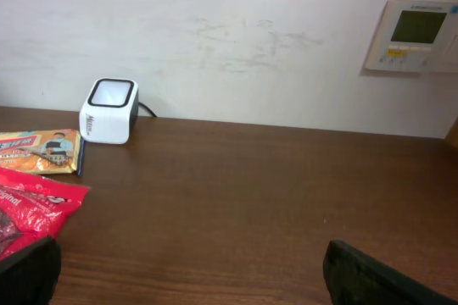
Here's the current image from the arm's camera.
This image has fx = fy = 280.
<question>What's the remaining forward stroke to the red snack bag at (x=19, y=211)?</question>
<answer>The fingertips would draw even with the red snack bag after a forward move of 15.6 centimetres.</answer>
<question>How far must the arm move sideways so the gripper is aligned with the red snack bag?</question>
<answer>The lateral move that lines the hand up with the red snack bag is 17.7 centimetres to the left.</answer>
